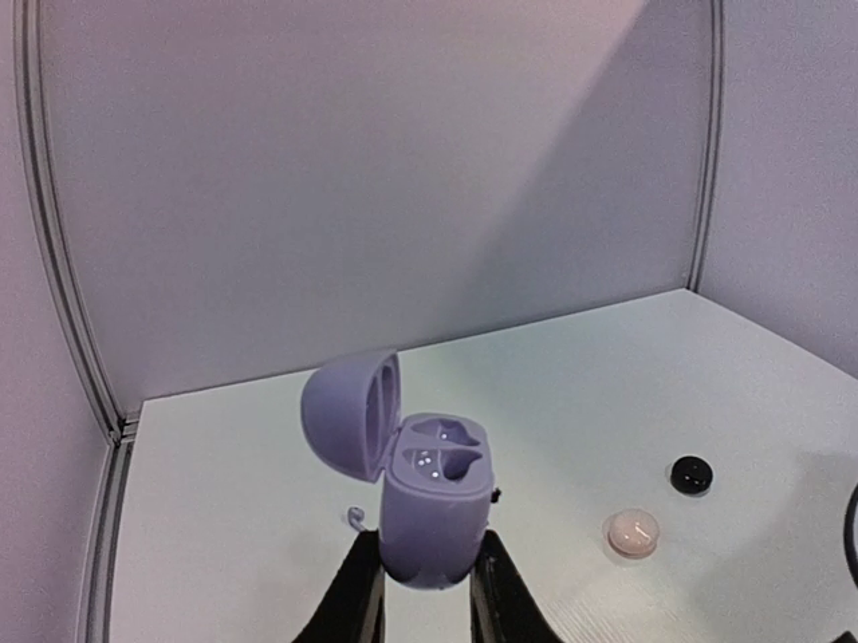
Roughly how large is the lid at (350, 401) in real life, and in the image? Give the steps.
True size ≈ 2.3 cm
Edges: (350, 356), (350, 474)
Size in the image = 474 - 356 = 118 px
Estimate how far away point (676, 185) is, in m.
0.841
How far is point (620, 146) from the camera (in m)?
0.742
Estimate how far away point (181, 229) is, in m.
0.520
